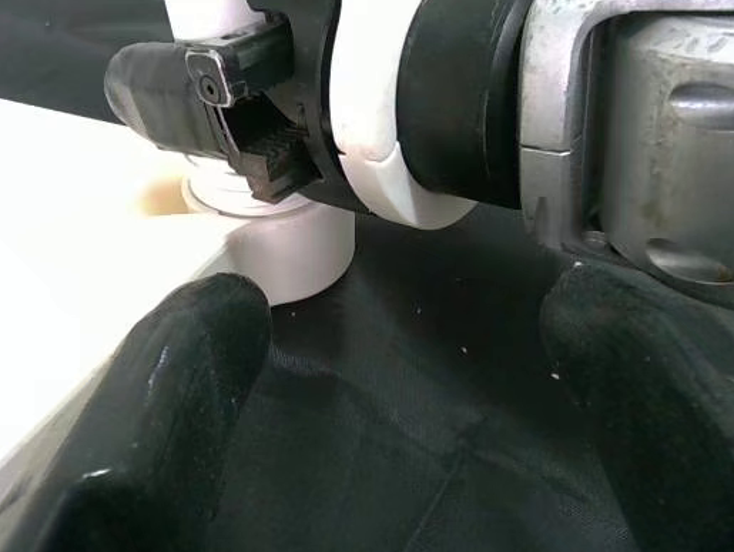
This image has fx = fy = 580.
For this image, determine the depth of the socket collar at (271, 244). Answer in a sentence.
That's 171 mm.

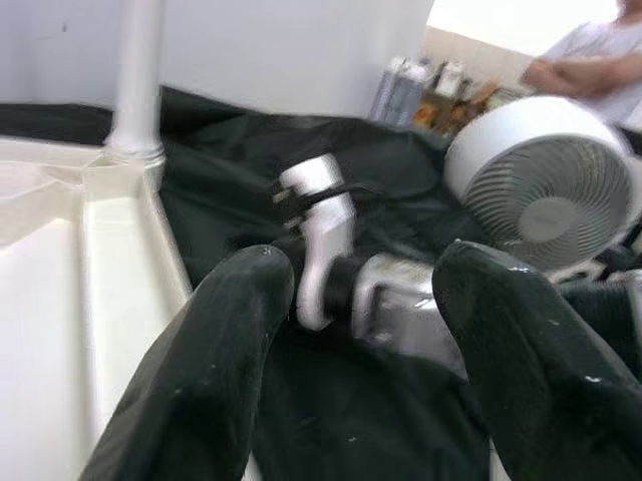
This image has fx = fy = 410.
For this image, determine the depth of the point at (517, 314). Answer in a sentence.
That's 66 mm.

